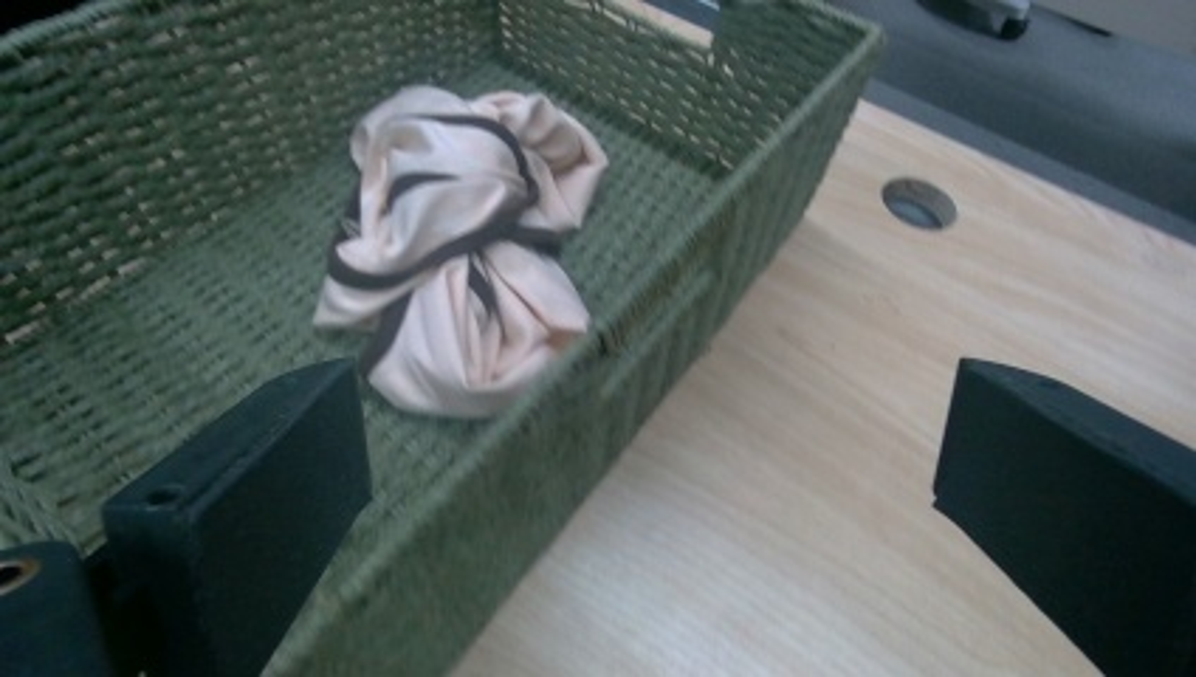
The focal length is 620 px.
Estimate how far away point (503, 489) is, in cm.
17.5
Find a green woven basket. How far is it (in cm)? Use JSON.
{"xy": [184, 105], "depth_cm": 29.0}
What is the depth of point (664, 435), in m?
0.292
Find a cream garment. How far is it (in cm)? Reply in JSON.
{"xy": [483, 167], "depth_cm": 29.2}
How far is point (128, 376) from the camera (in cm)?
28.2
